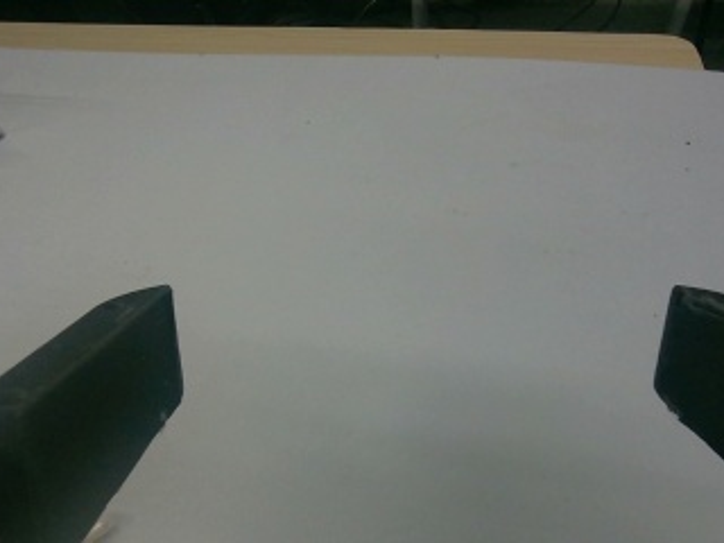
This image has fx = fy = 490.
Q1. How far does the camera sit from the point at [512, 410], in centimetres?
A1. 19.1 centimetres or so.

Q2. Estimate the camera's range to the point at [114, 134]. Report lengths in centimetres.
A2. Depth: 34.8 centimetres.

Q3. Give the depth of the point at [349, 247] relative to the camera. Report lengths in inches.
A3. Roughly 10.0 inches.

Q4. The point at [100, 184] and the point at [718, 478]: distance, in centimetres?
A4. Roughly 34.7 centimetres in a straight line.

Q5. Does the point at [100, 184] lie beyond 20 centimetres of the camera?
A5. yes

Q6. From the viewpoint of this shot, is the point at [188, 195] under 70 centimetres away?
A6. yes

